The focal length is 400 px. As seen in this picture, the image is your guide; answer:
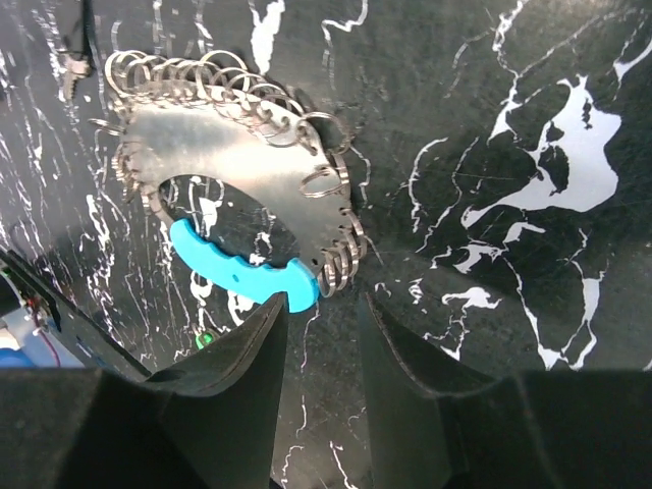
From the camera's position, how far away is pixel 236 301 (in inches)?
10.44

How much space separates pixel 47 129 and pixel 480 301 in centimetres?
35.3

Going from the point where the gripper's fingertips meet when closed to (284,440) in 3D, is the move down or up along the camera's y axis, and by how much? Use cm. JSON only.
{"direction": "down", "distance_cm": 13.2}

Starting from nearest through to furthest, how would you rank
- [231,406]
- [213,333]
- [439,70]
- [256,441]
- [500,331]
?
[231,406] → [256,441] → [439,70] → [500,331] → [213,333]

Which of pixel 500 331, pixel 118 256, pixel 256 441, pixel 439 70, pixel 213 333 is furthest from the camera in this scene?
pixel 118 256

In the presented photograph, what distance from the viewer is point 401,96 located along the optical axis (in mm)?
142

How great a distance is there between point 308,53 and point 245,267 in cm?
12.5

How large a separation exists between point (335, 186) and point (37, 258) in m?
0.499

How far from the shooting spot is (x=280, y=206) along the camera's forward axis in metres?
0.198

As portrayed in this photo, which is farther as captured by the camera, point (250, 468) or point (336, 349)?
point (336, 349)

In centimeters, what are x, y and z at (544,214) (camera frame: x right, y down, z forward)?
(7.2, -1.1, 13.1)

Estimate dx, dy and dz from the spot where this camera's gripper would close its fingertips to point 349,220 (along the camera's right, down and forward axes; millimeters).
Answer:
(12, -32, 26)

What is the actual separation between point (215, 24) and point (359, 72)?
0.250 ft

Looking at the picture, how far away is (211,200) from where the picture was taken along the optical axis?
235mm

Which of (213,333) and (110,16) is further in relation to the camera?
(213,333)

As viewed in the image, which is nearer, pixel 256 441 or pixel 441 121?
pixel 256 441

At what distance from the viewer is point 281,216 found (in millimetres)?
201

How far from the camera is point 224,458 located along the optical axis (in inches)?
2.45

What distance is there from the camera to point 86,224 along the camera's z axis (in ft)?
1.183

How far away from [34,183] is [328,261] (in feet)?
1.185

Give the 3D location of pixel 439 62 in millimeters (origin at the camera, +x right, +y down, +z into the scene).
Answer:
(37, -61, 130)

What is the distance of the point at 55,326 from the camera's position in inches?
22.97

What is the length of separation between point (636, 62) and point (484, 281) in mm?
82

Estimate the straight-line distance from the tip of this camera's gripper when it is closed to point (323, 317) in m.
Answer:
0.074

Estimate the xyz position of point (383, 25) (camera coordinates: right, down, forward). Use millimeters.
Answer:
(19, -76, 135)

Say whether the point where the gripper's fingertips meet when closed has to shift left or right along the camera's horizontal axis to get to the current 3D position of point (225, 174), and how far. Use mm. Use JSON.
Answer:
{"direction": "left", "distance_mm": 52}

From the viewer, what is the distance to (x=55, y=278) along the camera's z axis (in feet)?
1.617
